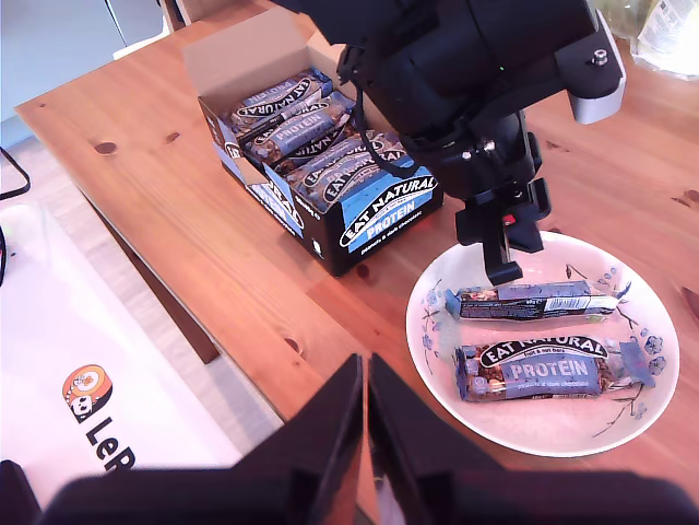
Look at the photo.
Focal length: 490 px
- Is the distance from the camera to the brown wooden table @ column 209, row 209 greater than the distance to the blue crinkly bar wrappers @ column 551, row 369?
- yes
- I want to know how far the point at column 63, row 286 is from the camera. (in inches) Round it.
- 19 in, roughly.
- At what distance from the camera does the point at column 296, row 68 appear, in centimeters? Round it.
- Roughly 58 cm.
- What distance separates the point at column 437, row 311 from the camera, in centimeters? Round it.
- The point at column 437, row 311 sits about 41 cm away.
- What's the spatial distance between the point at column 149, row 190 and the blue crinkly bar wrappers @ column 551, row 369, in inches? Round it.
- The distance is about 18 in.
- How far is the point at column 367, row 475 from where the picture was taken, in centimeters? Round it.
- Its depth is about 35 cm.
